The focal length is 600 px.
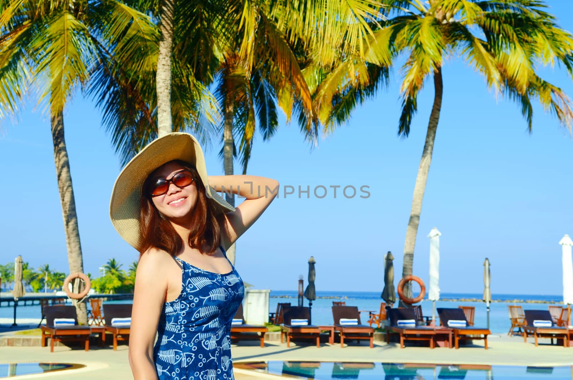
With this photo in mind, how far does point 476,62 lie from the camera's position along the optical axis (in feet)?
47.8

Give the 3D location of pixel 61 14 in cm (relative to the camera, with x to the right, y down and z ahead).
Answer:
(-367, -287, 984)

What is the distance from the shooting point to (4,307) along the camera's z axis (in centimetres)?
3481

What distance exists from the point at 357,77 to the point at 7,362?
10.1m

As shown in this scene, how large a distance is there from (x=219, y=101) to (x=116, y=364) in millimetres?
9368

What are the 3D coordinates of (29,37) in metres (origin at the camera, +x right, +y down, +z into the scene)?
(-4.57, -2.72, 10.75)

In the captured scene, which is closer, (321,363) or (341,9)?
(341,9)

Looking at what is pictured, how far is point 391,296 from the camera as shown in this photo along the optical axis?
16.2 meters

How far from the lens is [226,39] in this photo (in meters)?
9.98

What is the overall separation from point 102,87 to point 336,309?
22.8 ft

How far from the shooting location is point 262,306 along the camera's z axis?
15070 mm

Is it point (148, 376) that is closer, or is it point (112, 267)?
point (148, 376)

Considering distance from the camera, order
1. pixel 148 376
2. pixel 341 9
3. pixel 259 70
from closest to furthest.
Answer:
pixel 148 376 → pixel 341 9 → pixel 259 70

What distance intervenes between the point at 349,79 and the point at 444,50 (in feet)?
8.01

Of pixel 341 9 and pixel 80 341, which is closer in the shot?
pixel 341 9

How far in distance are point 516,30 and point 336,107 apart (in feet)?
16.6

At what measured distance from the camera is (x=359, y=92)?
56.1 feet

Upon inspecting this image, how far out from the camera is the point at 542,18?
1545 cm

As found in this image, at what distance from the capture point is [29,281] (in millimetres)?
69000

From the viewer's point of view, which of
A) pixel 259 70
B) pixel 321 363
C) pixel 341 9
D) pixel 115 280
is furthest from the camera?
pixel 115 280

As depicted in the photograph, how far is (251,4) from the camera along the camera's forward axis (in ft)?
27.7

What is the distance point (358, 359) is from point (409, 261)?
16.7ft

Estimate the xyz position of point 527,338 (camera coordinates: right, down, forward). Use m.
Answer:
(6.54, 4.03, 16.36)
